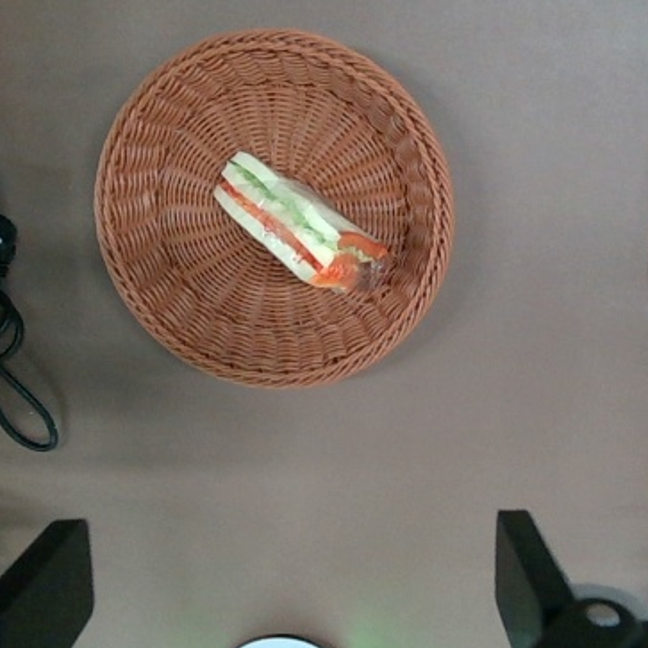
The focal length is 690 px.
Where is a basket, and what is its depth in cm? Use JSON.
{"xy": [288, 97], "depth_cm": 58.0}
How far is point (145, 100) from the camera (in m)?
0.55
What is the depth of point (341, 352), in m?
0.61
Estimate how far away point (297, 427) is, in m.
0.67
